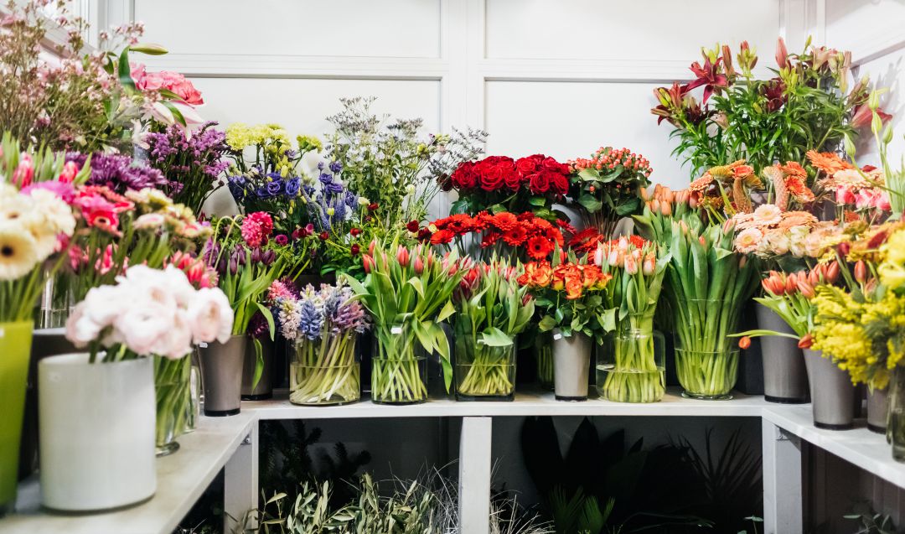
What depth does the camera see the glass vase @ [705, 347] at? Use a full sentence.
The distance from the camera to the glass vase @ [705, 347] is 6.9 ft.

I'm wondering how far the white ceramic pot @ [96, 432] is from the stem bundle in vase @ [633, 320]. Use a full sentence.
From the stem bundle in vase @ [633, 320] to the white ceramic pot @ [96, 432] it is 3.9 ft.

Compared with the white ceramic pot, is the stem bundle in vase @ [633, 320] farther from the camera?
Yes

